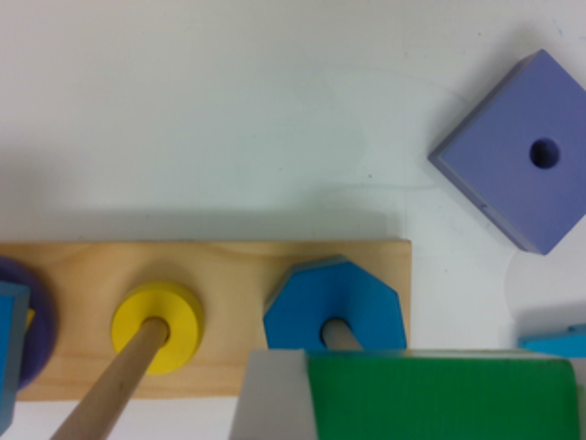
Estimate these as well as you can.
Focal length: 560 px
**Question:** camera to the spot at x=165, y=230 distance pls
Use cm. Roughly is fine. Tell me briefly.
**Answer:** Looking through the camera, the spot at x=165, y=230 is about 32 centimeters away.

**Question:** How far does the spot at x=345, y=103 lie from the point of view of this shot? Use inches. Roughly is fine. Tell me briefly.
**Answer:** The spot at x=345, y=103 lies at roughly 13 inches from the camera.

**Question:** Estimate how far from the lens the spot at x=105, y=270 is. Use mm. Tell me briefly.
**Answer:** The spot at x=105, y=270 has a depth from the camera of 308 millimeters.

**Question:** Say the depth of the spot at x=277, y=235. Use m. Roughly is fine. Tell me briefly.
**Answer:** The z-distance from the camera to the spot at x=277, y=235 is 0.33 meters.

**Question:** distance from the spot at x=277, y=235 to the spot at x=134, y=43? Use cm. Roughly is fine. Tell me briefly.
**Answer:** The Euclidean distance from the spot at x=277, y=235 to the spot at x=134, y=43 measures 14 centimeters.

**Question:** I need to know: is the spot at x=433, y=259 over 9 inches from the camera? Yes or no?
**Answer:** yes

